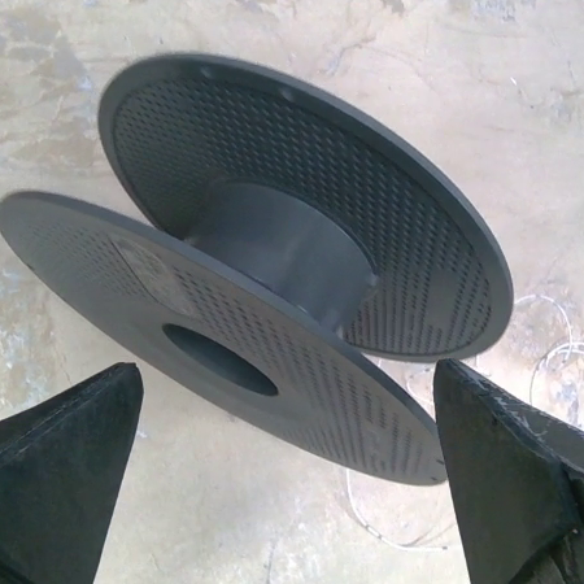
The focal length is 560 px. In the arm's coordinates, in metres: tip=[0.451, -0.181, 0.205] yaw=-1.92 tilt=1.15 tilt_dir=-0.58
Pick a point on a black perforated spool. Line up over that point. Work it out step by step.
Black perforated spool: pixel (210, 122)
Going straight down, the gripper lands at: (148, 399)
Error right in the picture: about -0.020 m (measured in the arm's xy plane; from this camera angle, the point appears right of the landing spot)
Error up in the picture: about 0.077 m
Picture right, in the arm's axes = (cos(yaw), sin(yaw)) = (cos(-1.92), sin(-1.92)) = (-0.342, -0.940)
Picture up, in the arm's axes = (-sin(yaw), cos(yaw)) = (0.940, -0.342)
Move = error right * picture right + error up * picture up = -0.020 * (-0.342, -0.940) + 0.077 * (0.940, -0.342) = (0.079, -0.008) m
Target = tip + move = (0.451, -0.181) + (0.079, -0.008) = (0.530, -0.189) m
Distance to move = sqrt(0.079^2 + (-0.008)^2) = 0.079 m
Lined up to begin with (within 0.02 m)? 0.079 >= 0.02, so no
